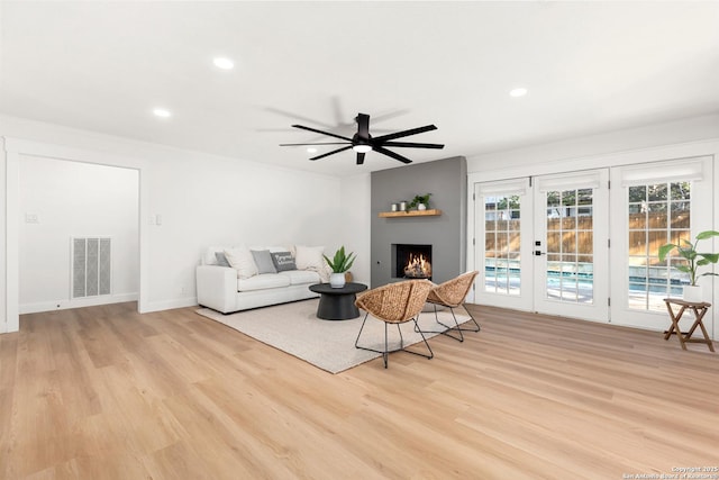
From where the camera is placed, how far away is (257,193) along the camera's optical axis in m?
6.07

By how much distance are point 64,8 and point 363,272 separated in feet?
18.8

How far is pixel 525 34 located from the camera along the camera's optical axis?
219 cm

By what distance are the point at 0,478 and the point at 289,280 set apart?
3.81m

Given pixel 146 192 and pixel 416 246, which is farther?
pixel 416 246

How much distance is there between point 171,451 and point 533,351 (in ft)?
10.0

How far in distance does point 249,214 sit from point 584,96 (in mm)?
5031

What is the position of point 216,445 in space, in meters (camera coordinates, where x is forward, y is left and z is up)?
(1.76, 0.75, -1.08)

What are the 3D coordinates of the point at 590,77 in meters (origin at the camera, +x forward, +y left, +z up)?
(2.77, -1.90, 1.34)

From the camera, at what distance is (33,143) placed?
3.89 m

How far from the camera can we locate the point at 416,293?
2.99 metres

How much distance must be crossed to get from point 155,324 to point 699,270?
20.8 ft

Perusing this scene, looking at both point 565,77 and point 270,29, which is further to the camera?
point 565,77

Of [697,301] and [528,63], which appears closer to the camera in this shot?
[528,63]

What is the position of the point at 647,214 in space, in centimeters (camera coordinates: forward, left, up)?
(407, -349, 31)

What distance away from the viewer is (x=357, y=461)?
64.9 inches

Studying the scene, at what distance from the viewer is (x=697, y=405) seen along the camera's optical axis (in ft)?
7.26

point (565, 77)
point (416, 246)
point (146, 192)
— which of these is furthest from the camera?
point (416, 246)

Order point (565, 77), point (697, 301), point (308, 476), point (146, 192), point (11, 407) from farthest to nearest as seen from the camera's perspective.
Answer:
point (146, 192)
point (697, 301)
point (565, 77)
point (11, 407)
point (308, 476)

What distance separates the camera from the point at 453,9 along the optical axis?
1964mm

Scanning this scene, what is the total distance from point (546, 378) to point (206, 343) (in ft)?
10.3

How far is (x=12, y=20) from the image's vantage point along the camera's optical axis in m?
2.08

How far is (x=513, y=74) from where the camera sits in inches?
108
